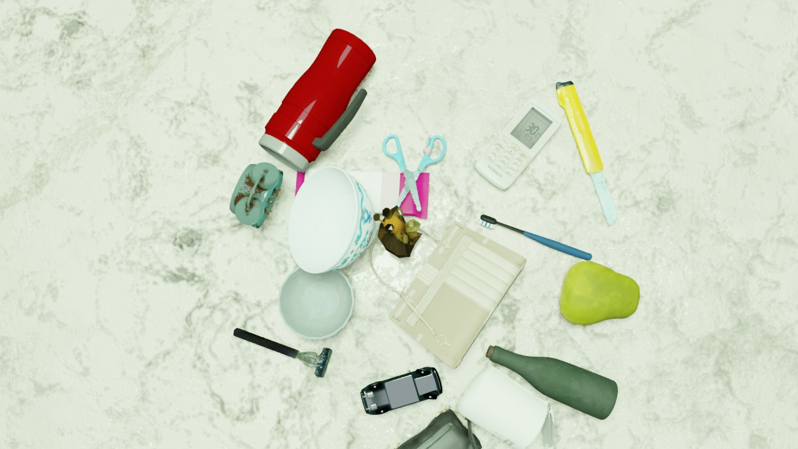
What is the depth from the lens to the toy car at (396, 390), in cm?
79.0
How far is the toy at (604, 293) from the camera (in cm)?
78.5
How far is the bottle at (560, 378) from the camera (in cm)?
77.4
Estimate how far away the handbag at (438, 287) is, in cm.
80.7
